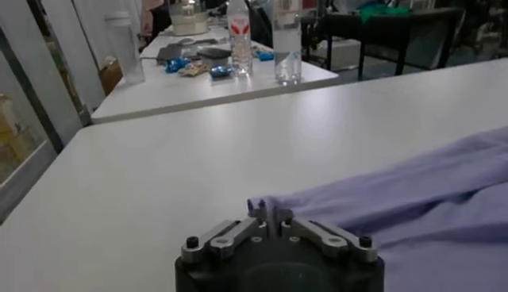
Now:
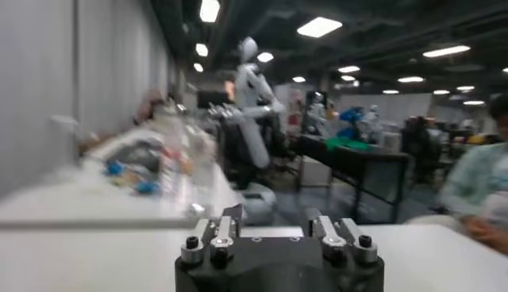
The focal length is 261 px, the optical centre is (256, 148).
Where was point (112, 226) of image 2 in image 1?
[216, 105]
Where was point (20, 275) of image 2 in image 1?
[178, 143]
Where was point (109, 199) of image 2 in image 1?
[195, 86]
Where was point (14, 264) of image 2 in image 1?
[165, 137]
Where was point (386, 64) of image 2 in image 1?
out of view
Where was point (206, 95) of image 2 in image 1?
out of view
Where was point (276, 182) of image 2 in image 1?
hidden
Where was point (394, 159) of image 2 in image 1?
[441, 16]
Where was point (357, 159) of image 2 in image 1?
[399, 26]
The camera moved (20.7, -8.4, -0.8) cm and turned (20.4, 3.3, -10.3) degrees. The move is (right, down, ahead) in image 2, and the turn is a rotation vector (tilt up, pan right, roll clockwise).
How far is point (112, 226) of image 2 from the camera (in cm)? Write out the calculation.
Match in image 1: (216, 105)
Lens distortion: small
Without the rotation = (216, 105) rotated by (-20.4, -3.3, 10.3) degrees = (200, 190)
Parallax in x = 200 - 112 = 88 px
Pixels from centre = 200 - 256 = -56 px
Depth = (focal length · move right - pixels from centre · move ahead) / parallax = (261 · 20.7 - (-56) · (-0.8)) / 88 = (5402.7 - 44.8) / 88 = 5357.9 / 88 = 60.9 cm
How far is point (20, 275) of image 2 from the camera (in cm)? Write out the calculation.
Match in image 1: (178, 143)
Lens distortion: small
Without the rotation = (178, 143) rotated by (-20.4, -3.3, 10.3) degrees = (150, 223)
Parallax in x = 150 - 20 = 130 px
Pixels from centre = 150 - 256 = -106 px
Depth = (focal length · move right - pixels from centre · move ahead) / parallax = (261 · 20.7 - (-106) · (-0.8)) / 130 = (5402.7 - 84.8) / 130 = 5317.9 / 130 = 40.9 cm
